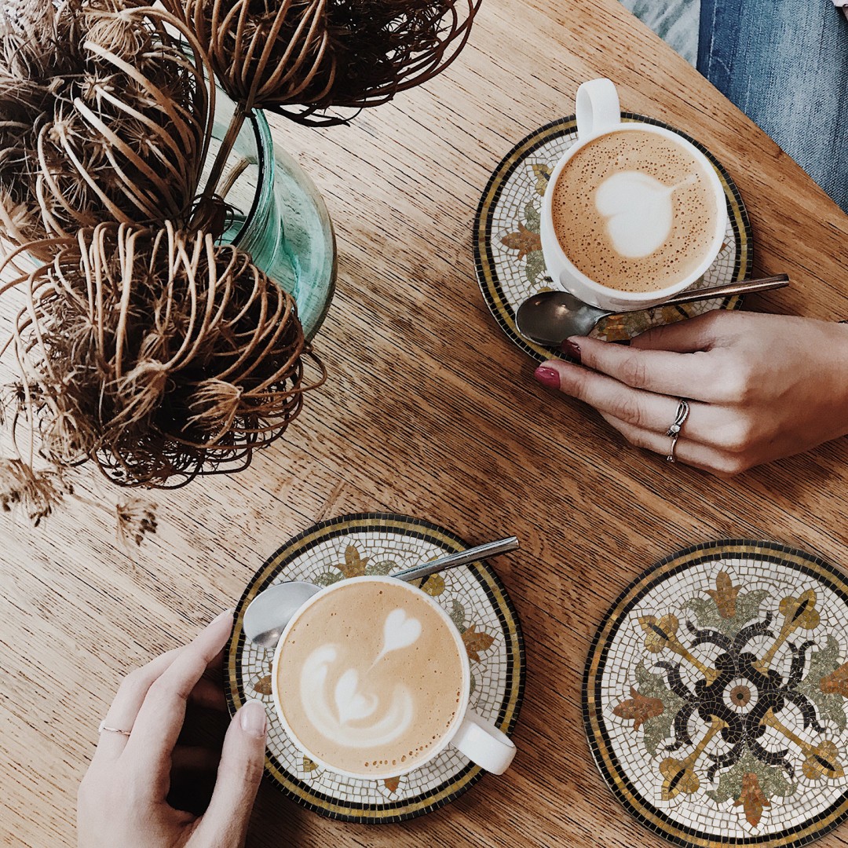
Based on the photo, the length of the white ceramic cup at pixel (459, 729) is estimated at 0.113 m.
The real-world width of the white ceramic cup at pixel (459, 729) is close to 0.076 m.
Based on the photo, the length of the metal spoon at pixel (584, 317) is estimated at 0.129 m.
